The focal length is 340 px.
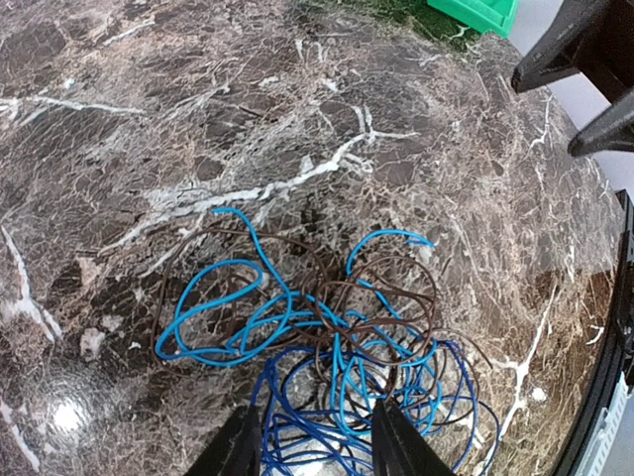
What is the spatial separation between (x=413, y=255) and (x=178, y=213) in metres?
0.144

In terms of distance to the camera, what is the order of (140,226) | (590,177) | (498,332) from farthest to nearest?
1. (590,177)
2. (498,332)
3. (140,226)

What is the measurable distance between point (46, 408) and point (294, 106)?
229 millimetres

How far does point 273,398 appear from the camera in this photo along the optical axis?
0.515 feet

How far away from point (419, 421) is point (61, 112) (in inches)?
11.23

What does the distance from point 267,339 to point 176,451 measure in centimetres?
7.4

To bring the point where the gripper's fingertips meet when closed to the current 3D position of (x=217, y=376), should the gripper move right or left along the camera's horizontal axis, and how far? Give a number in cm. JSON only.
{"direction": "left", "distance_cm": 4.7}

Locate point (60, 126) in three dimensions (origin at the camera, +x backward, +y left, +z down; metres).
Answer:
(-0.157, 0.147, -0.067)

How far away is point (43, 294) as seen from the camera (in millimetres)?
133

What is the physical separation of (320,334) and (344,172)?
101mm

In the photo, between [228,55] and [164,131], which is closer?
[164,131]

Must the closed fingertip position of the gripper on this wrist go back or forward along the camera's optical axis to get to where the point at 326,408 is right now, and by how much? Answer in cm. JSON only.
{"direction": "forward", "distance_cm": 7.3}

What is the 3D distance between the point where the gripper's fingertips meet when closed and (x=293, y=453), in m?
0.083

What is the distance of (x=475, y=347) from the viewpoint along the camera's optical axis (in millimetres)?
208

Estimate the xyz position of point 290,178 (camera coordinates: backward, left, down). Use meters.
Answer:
(-0.197, 0.011, -0.036)

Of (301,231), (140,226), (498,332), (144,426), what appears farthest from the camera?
(498,332)

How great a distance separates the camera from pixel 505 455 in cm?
19.3

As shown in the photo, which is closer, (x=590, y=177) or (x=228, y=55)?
(x=228, y=55)

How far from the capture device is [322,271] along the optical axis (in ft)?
0.614

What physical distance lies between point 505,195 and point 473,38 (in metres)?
0.234

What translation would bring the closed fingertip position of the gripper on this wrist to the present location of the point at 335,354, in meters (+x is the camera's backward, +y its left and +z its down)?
(-0.069, -0.011, 0.003)

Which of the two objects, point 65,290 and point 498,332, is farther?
point 498,332

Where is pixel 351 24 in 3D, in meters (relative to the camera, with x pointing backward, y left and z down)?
(-0.265, -0.038, -0.195)

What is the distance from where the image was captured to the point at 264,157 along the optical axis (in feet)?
0.642

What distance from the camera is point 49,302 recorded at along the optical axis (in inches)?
5.23

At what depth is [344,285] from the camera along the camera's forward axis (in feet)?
0.609

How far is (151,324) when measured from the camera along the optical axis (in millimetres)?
149
